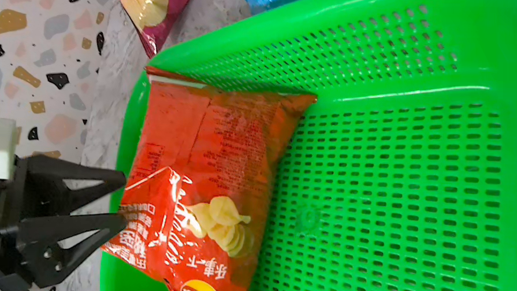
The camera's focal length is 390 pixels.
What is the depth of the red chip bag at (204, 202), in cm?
34.1
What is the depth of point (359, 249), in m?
0.296
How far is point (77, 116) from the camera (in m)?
0.818
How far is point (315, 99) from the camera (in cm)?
34.7
